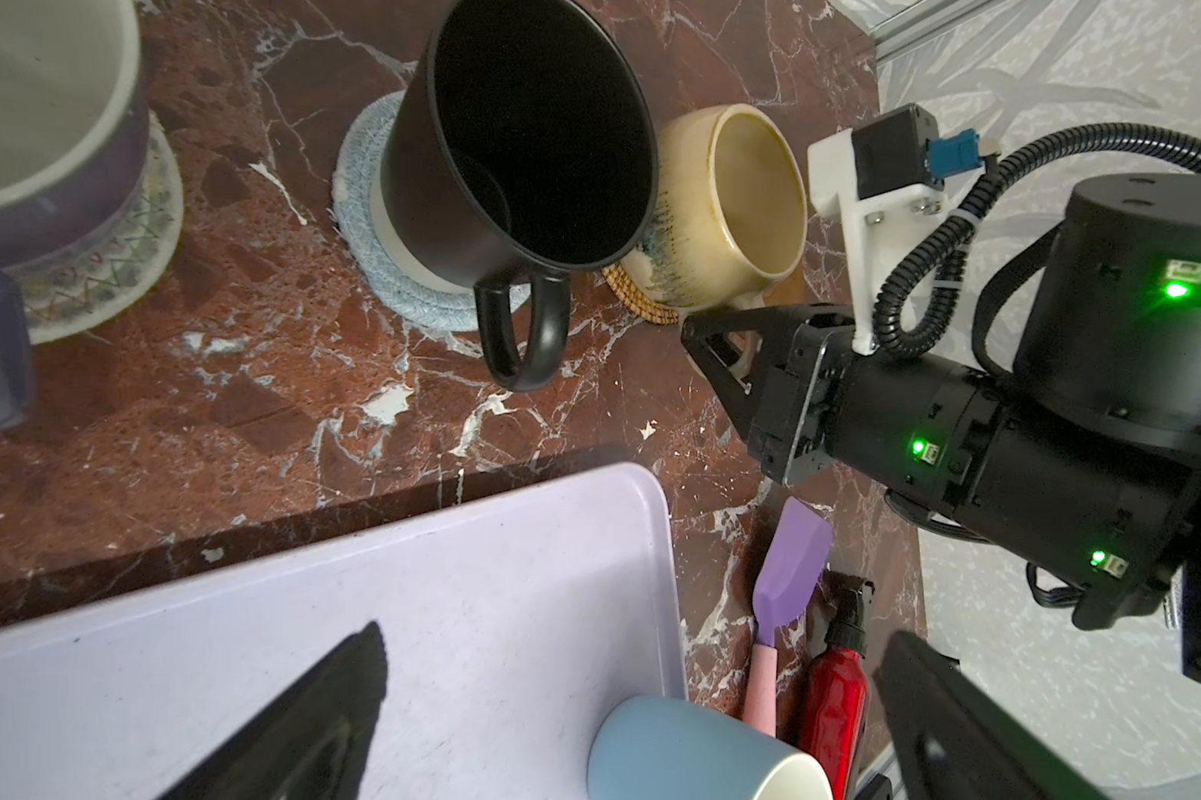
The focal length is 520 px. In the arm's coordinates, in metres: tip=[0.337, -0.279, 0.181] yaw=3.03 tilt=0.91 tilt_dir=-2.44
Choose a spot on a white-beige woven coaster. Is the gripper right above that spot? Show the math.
White-beige woven coaster: at (134, 242)
Where the gripper would land: (365, 546)
Offset right in the picture ≈ -0.079 m
Offset up in the picture ≈ 0.102 m
Picture right, in the arm's axes = (cos(yaw), sin(yaw)) = (cos(3.03), sin(3.03)) = (-0.994, 0.111)
Picture up, in the arm's axes = (-sin(yaw), cos(yaw)) = (-0.111, -0.994)
Move = offset right × picture right + offset up × picture up = -0.079 × (-0.994, 0.111) + 0.102 × (-0.111, -0.994) = (0.067, -0.110) m
New position = tip + move = (0.337, -0.279) + (0.067, -0.110) = (0.404, -0.389) m
Length of the move = √(0.067² + (-0.110)²) = 0.129 m
Lined up (within 0.02 m)? 0.129 ≥ 0.02, so no
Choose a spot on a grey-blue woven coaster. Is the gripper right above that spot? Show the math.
Grey-blue woven coaster: at (422, 308)
Where the gripper would land: (365, 546)
Offset right in the picture ≈ 0.018 m
Offset up in the picture ≈ 0.097 m
Picture right, in the arm's axes = (cos(yaw), sin(yaw)) = (cos(3.03), sin(3.03)) = (-0.994, 0.111)
Picture up, in the arm's axes = (-sin(yaw), cos(yaw)) = (-0.111, -0.994)
Move = offset right × picture right + offset up × picture up = 0.018 × (-0.994, 0.111) + 0.097 × (-0.111, -0.994) = (-0.029, -0.094) m
New position = tip + move = (0.337, -0.279) + (-0.029, -0.094) = (0.308, -0.373) m
Length of the move = √((-0.029)² + (-0.094)²) = 0.098 m
Lined up (within 0.02 m)? 0.098 ≥ 0.02, so no
